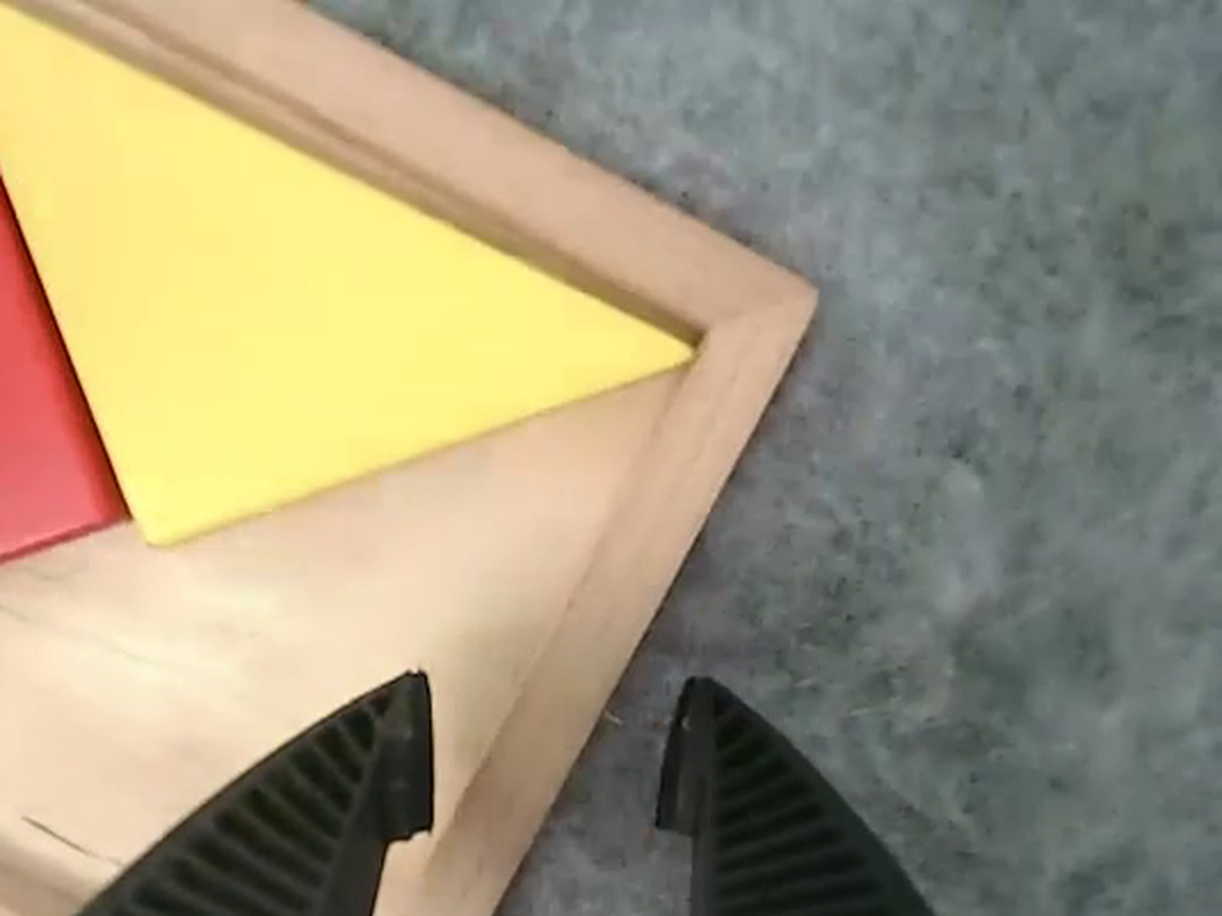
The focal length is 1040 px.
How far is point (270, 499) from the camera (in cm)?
15.0
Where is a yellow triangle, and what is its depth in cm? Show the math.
Position in the image: (286, 332)
Opposite edges: (140, 525), (321, 164)
Size in the image = √((321 − 140)² + (525 − 164)²) = 404 px
Physical size ≈ 5.8 cm
Depth = focal length × physical size / size in the image = 1040 × 5.8 / 404 = 14.9 cm
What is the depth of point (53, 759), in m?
0.156
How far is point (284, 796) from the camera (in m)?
0.106
